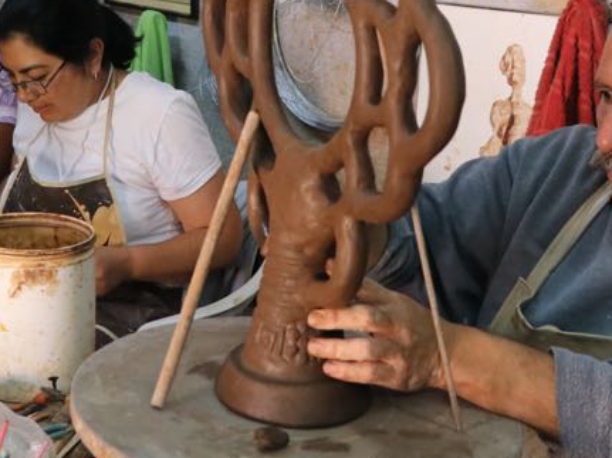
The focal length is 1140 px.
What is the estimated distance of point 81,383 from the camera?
149 centimetres

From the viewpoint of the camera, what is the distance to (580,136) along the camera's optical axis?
87.5 inches

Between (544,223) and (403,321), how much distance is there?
2.46 feet

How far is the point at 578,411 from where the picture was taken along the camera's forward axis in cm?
159

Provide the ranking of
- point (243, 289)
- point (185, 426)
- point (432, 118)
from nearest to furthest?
point (432, 118) → point (185, 426) → point (243, 289)

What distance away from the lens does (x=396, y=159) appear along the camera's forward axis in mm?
1238

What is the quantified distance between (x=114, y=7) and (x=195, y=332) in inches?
118

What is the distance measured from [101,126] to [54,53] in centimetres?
25

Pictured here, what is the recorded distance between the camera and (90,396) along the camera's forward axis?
1.46 m

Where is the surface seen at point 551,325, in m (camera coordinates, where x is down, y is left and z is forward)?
(0.17, -0.42, 2.08)

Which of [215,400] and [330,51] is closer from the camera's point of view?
[215,400]

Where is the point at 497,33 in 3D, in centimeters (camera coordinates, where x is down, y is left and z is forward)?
(-53, -51, 314)

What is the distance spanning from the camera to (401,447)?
142 centimetres

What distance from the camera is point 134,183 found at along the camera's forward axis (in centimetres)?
300

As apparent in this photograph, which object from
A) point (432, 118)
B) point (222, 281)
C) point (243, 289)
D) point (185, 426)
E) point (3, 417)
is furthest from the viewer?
point (222, 281)

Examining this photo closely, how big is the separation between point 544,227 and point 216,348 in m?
0.79

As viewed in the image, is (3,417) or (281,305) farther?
(3,417)

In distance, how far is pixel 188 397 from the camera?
1.49m

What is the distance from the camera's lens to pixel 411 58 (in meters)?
1.22

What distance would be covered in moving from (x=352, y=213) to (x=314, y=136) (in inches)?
7.4

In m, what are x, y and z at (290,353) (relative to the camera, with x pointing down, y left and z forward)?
(0.16, 0.02, 1.45)

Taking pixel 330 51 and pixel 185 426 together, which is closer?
pixel 185 426

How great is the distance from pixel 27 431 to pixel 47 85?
1.41m
